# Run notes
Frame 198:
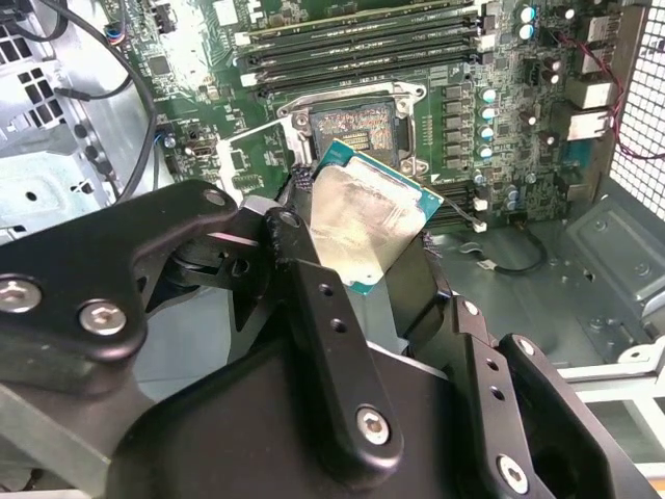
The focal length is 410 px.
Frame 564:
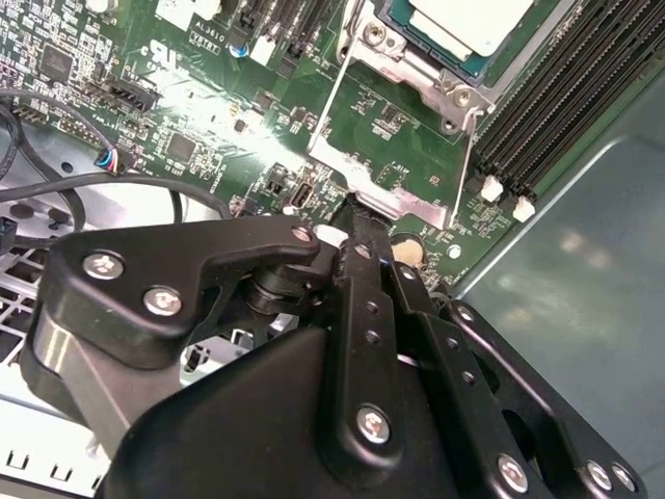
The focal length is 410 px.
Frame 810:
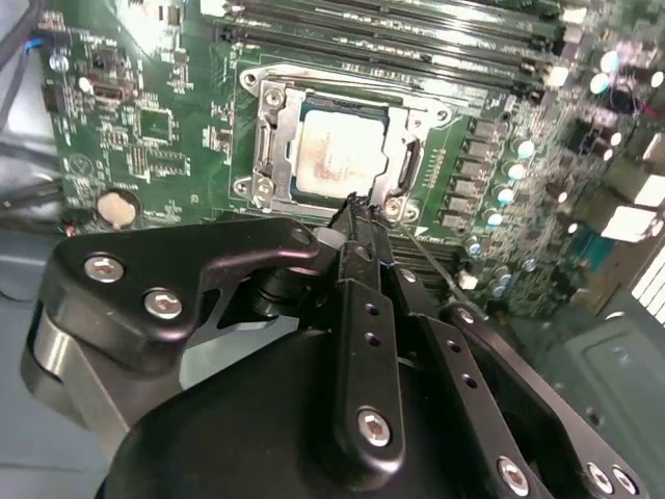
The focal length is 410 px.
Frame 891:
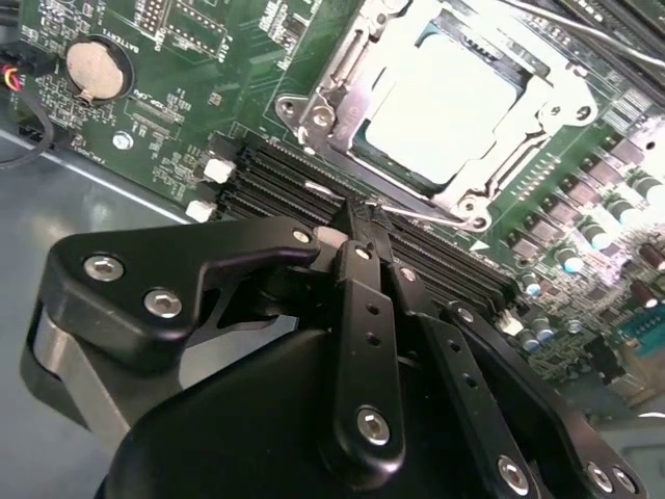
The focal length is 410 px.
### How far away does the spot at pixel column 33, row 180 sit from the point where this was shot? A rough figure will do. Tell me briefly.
15 centimeters.

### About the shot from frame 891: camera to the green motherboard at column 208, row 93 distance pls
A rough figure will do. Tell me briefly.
It's 15 centimeters away.

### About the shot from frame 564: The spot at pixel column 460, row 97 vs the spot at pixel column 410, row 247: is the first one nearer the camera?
Yes.

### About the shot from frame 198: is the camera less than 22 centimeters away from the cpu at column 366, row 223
Yes.

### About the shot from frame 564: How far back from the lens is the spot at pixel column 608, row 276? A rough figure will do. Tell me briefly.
Roughly 18 centimeters from the viewpoint.

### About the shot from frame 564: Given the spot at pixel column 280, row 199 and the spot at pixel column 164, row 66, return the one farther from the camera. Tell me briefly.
It would be the spot at pixel column 280, row 199.

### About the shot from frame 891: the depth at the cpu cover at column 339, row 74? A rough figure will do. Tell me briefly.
Looks like 14 centimeters.

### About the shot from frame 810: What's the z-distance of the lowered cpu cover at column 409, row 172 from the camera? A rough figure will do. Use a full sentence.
The lowered cpu cover at column 409, row 172 sits about 21 centimeters away.

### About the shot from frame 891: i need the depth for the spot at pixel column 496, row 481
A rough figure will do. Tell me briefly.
Estimated at 6 centimeters.

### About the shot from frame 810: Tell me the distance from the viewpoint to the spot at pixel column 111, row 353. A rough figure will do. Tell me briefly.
Roughly 7 centimeters from the viewpoint.

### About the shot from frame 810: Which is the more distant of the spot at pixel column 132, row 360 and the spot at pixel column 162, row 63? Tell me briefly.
The spot at pixel column 162, row 63, it's more distant.

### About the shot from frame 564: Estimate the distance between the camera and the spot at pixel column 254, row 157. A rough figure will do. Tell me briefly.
I'd estimate 19 centimeters.

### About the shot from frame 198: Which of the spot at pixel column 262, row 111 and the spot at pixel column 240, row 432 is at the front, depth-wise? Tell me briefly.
That would be the spot at pixel column 240, row 432.

